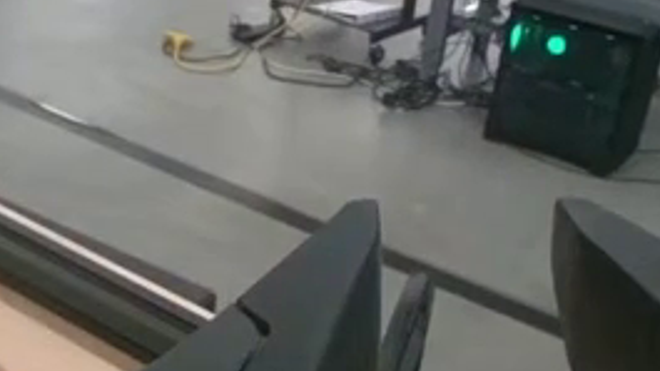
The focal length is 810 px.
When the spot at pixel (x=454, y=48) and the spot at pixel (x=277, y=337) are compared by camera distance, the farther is the spot at pixel (x=454, y=48).
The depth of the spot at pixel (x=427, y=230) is 2.19 m.
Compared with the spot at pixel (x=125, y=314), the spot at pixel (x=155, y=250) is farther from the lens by 1.59 m.
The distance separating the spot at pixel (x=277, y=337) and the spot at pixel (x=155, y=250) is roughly 1.93 m.
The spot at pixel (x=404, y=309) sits 0.34 m from the camera.
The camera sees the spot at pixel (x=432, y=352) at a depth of 1.74 m.
